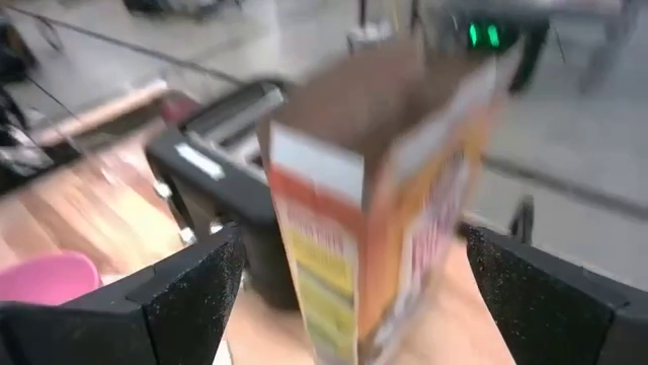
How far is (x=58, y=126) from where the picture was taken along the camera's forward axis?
2.424 ft

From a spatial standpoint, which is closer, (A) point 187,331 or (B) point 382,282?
(A) point 187,331

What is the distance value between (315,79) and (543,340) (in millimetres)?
148

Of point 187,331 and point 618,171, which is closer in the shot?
point 187,331

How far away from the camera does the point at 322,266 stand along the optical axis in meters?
0.195

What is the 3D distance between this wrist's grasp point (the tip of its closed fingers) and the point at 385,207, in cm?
5.5

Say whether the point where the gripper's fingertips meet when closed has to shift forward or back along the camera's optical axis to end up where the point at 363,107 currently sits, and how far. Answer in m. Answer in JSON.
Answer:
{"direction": "forward", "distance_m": 0.050}

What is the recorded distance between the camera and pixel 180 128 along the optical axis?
1.350ft

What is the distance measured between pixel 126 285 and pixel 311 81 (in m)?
0.136

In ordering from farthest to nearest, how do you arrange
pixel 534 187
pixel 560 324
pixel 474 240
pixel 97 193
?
pixel 534 187 > pixel 97 193 > pixel 474 240 > pixel 560 324

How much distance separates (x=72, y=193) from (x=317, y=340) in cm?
55.4

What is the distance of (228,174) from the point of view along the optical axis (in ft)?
1.108

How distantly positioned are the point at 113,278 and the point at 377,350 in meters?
0.370

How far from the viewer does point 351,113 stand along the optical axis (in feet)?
0.514

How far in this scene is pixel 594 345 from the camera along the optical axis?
61 mm

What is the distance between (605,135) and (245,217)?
2.403m

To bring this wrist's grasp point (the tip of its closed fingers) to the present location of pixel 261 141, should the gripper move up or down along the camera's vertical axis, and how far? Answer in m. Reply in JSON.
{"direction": "up", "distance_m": 0.040}

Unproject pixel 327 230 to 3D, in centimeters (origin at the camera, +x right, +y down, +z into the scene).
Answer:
(0.1, 2.4, 17.2)

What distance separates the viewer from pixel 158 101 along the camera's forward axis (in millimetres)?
826

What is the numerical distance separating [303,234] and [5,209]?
0.656m

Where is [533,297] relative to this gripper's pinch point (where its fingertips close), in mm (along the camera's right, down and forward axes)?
(38, 8, -34)

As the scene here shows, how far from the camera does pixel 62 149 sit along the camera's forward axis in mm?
659

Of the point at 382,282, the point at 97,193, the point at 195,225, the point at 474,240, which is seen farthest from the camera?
the point at 97,193

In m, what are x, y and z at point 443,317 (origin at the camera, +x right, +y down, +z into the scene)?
(0.135, 0.154, 0.375)

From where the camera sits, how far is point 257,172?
342 millimetres

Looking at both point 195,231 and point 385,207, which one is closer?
point 385,207

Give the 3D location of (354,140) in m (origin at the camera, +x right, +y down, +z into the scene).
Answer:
(0.012, -0.019, 0.143)
